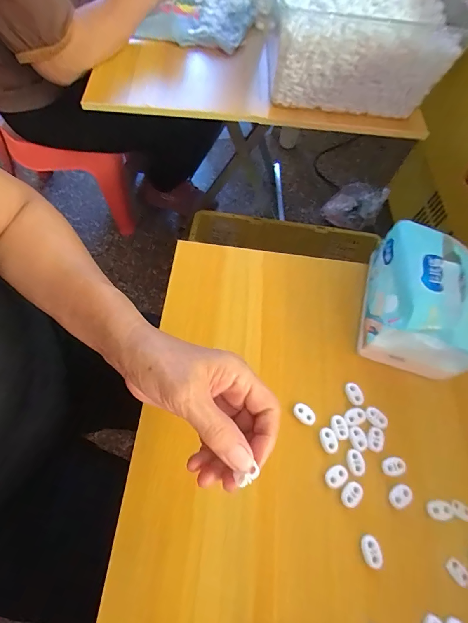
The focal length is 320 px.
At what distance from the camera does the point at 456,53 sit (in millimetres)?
481

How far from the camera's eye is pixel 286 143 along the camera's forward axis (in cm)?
116.6

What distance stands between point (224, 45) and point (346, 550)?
798mm

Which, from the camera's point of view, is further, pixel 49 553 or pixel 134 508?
pixel 49 553

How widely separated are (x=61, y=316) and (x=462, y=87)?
1.29 m

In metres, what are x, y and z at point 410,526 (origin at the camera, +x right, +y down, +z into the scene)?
(0.153, 0.188, 0.298)

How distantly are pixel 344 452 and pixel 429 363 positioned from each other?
12.2 cm

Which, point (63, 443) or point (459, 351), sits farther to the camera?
point (63, 443)

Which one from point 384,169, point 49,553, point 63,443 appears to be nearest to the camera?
point 49,553

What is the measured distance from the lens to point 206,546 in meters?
0.28

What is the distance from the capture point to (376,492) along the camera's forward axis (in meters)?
0.31

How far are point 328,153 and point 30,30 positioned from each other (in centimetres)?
107.0

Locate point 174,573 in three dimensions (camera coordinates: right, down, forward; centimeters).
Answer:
(-5.0, 21.4, 27.1)

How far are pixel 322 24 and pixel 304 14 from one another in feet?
0.09

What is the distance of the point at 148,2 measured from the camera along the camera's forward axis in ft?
2.05

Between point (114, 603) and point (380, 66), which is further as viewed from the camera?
point (380, 66)

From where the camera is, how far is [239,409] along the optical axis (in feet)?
0.83

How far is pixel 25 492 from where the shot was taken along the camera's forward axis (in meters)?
0.40

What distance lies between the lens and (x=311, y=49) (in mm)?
464

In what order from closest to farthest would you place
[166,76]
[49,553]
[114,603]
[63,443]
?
1. [114,603]
2. [49,553]
3. [63,443]
4. [166,76]

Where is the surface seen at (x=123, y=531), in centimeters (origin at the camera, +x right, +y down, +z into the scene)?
(-9.7, 19.0, 28.3)

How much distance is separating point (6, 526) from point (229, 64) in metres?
0.79

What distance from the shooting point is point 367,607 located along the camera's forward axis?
0.27 m
